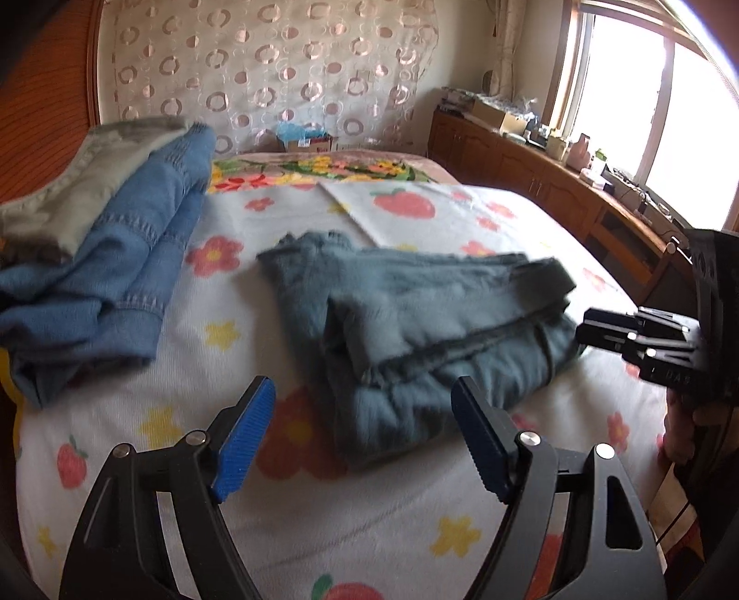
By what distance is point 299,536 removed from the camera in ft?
0.31

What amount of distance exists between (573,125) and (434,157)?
1.10m

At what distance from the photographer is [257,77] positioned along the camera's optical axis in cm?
120.9

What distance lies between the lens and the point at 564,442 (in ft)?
0.43

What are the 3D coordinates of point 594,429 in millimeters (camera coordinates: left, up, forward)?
(-159, -80, 137)

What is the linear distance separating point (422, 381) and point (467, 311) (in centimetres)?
5.3

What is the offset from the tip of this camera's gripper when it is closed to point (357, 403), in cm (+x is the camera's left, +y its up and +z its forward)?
(0.2, -0.2, -1.8)

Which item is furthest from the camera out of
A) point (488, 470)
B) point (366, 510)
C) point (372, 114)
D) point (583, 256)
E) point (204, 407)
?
point (372, 114)

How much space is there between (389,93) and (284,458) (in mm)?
2121

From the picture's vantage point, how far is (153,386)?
0.426 ft

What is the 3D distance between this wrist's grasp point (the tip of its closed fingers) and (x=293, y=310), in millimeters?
69

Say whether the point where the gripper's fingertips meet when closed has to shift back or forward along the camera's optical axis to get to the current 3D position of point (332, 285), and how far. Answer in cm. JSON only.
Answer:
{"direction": "forward", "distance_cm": 5.1}

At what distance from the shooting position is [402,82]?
148.3 cm

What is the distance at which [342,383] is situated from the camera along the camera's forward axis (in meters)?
0.12

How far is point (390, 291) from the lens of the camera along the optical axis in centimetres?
18.9

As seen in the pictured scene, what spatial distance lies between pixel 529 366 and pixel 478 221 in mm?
217

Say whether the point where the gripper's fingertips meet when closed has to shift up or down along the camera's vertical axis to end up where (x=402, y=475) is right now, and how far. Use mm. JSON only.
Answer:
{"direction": "down", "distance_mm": 42}

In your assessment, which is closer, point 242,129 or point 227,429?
point 227,429

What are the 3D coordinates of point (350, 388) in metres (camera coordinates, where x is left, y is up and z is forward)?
(0.005, -0.032, 0.118)

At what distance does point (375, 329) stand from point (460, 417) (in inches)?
2.06

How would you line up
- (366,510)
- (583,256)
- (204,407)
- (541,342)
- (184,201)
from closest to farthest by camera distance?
(366,510), (204,407), (541,342), (184,201), (583,256)

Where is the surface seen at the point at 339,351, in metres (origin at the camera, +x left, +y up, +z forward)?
(0.011, -0.017, 0.130)

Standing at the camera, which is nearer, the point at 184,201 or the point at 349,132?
the point at 184,201

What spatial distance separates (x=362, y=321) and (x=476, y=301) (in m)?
0.08

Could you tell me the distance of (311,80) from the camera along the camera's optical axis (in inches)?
53.24

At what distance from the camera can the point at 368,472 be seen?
121mm

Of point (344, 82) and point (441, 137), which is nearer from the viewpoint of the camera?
point (344, 82)
